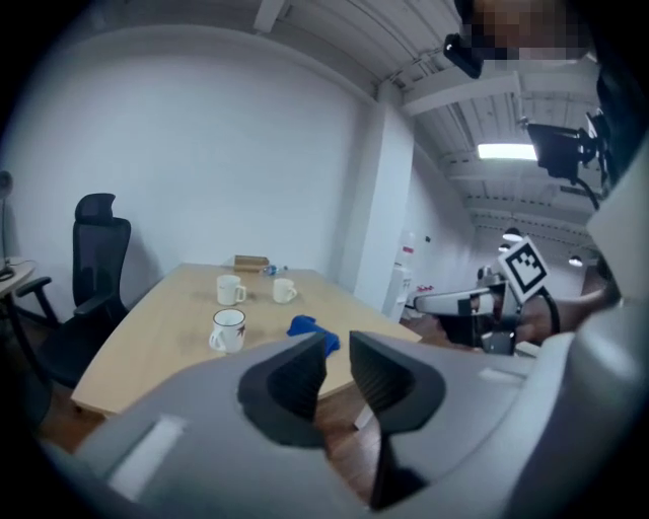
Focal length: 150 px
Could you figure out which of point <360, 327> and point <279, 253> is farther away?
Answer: point <279, 253>
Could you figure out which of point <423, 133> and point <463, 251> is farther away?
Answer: point <463, 251>
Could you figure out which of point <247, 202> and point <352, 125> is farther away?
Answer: point <352, 125>
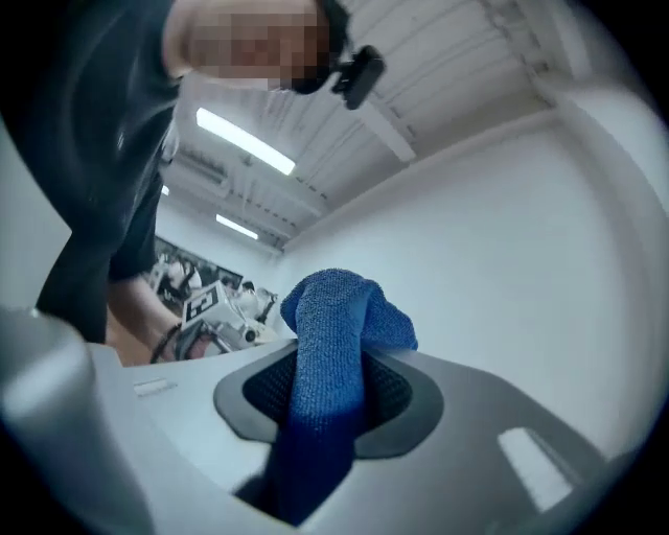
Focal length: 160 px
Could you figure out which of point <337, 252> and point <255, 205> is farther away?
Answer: point <255, 205>
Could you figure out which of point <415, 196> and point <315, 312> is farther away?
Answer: point <415, 196>
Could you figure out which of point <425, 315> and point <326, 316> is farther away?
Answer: point <425, 315>
